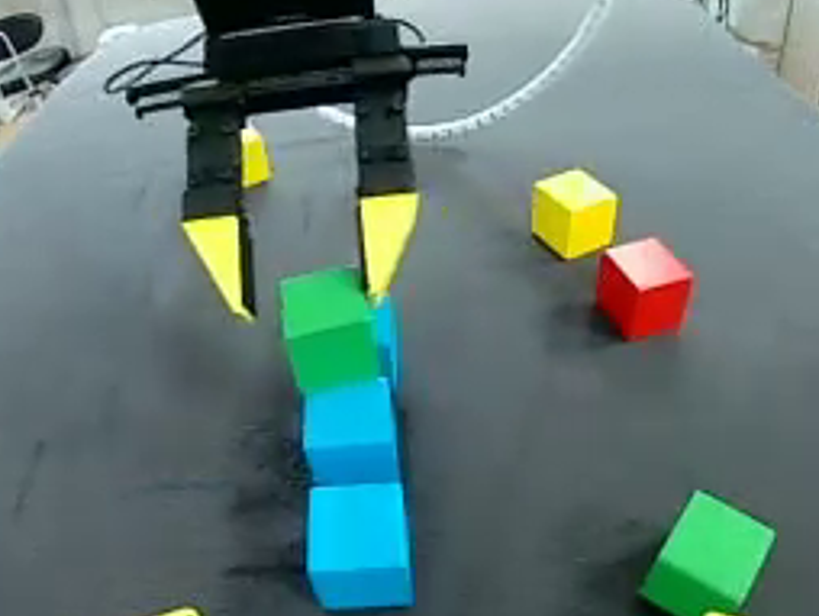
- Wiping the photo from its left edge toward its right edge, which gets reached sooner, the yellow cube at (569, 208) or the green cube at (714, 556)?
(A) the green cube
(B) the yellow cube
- B
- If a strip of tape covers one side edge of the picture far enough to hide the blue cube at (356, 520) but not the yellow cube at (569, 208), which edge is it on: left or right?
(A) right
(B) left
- B
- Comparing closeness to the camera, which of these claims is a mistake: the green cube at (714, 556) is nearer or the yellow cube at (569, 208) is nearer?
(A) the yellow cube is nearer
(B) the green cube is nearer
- A
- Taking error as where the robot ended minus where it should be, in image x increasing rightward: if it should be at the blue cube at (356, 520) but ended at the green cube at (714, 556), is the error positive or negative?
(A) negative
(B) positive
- B
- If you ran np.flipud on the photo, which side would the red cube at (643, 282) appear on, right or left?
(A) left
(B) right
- B
